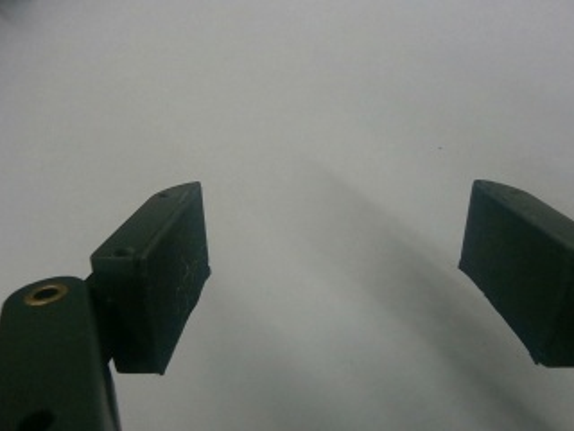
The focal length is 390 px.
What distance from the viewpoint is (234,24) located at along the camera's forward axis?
0.22 meters

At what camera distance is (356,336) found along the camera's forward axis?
0.438 ft

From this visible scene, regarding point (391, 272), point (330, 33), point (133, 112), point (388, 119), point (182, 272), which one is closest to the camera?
point (182, 272)

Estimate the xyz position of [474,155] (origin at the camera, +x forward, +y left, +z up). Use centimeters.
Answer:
(14.6, -7.2, 2.3)

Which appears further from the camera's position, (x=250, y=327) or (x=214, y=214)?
(x=214, y=214)

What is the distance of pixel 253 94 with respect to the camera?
195 mm

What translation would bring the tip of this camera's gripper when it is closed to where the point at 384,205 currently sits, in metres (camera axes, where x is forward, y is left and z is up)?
(0.038, -0.023, 0.010)

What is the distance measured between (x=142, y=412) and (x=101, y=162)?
0.417ft

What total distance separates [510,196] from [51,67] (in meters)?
0.29

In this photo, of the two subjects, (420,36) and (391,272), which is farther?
(420,36)

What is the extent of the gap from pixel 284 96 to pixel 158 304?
137mm

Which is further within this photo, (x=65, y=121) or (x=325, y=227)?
(x=65, y=121)

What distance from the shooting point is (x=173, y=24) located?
0.24 metres

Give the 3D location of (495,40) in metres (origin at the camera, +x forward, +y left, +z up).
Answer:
(0.163, -0.090, 0.076)

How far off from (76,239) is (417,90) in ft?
0.57

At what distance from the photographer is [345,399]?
0.416 ft

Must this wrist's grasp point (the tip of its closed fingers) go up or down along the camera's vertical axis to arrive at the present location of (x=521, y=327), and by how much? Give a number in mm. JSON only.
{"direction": "down", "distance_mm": 17}

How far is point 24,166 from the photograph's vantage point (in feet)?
0.76

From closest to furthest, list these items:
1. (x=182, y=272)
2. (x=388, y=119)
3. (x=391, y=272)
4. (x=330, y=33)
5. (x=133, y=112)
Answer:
(x=182, y=272)
(x=391, y=272)
(x=388, y=119)
(x=330, y=33)
(x=133, y=112)

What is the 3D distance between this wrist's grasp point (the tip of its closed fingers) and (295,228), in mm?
48

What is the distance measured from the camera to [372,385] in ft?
0.41

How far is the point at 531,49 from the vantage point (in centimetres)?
15.6

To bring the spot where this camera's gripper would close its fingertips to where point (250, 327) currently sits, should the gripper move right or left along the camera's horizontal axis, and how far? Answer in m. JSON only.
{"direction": "left", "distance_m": 0.029}

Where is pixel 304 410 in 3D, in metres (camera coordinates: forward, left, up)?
(0.130, -0.006, -0.065)

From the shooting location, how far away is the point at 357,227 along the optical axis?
0.491 feet

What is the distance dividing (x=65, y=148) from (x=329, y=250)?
0.551 ft
